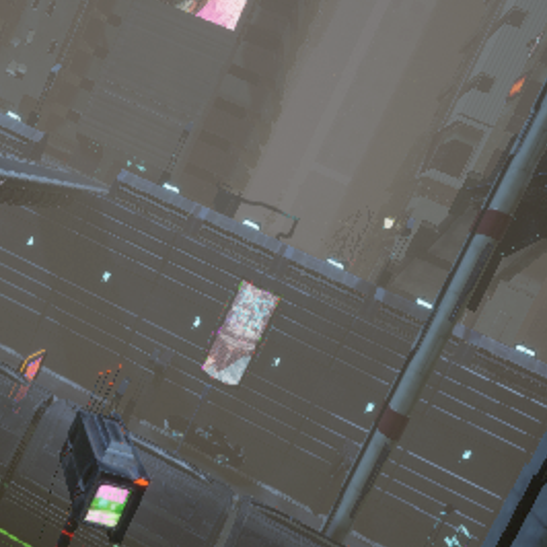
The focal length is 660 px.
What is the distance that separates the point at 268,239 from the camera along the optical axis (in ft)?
139

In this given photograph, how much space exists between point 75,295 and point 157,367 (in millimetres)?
8118

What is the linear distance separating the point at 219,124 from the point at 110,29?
12720 millimetres

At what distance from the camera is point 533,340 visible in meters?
79.4

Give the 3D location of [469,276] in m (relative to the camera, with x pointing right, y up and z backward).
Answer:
(7.46, -0.02, -28.01)

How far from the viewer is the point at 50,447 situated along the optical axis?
83.9 feet

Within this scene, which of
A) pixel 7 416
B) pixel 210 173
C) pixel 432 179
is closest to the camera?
pixel 7 416

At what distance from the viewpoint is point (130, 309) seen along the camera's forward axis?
42.2 metres

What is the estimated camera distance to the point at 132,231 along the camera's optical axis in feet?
136

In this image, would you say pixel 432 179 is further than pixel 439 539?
Yes

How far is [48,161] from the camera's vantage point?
4782cm

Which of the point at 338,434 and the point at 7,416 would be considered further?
the point at 338,434

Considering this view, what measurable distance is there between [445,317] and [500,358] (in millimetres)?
16001

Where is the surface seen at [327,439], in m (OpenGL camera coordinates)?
(2.92, -10.02, -42.27)

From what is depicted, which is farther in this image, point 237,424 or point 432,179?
point 432,179

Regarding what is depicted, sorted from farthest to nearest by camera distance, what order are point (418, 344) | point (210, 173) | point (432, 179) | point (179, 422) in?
point (432, 179)
point (210, 173)
point (179, 422)
point (418, 344)

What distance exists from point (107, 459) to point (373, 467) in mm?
17169

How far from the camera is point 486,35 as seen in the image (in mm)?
65683

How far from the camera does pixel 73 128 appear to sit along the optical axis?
180 ft

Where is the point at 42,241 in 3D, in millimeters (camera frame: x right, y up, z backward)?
(-15526, 2139, -41785)

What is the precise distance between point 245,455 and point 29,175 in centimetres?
2223

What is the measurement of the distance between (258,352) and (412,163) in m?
39.6

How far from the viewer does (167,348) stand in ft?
138
